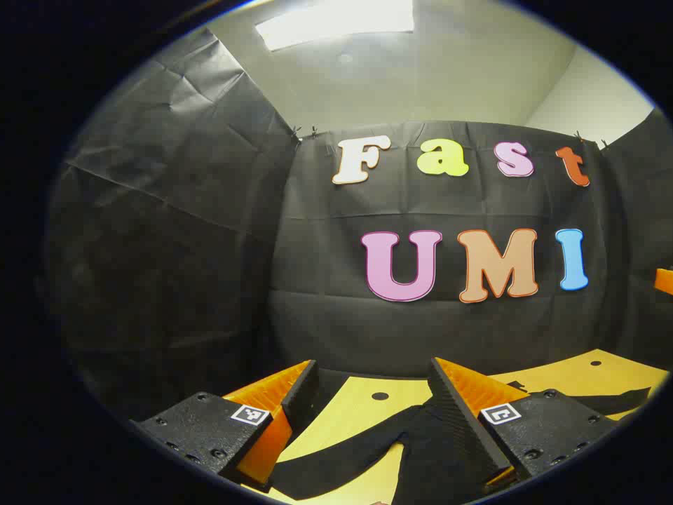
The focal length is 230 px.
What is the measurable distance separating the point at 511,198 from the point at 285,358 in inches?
51.05

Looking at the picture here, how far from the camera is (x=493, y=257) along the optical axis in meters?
0.684

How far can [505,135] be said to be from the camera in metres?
0.744

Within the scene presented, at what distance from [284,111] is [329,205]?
1951 millimetres

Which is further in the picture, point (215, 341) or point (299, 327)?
point (299, 327)

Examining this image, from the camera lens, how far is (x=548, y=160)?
621mm

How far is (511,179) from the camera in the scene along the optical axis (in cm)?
70.3

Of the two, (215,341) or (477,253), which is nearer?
(215,341)

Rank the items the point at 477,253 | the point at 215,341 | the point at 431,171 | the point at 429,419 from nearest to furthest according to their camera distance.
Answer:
the point at 429,419
the point at 215,341
the point at 477,253
the point at 431,171

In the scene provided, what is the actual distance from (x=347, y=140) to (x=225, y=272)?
963 millimetres

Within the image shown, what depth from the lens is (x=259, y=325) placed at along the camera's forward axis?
0.879 metres

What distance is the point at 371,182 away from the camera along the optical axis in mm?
966

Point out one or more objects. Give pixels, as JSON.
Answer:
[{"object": "yellow worktop", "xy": [578, 376]}, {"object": "long bright ceiling light", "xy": [336, 22]}]

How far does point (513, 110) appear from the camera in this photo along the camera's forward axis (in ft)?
3.976

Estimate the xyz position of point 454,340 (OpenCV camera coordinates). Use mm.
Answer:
(428, 379, 685)

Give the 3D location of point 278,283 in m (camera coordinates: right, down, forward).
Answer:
(-0.277, 0.161, 1.021)

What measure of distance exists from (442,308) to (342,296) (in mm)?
399

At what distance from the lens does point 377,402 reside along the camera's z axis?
50.9 centimetres
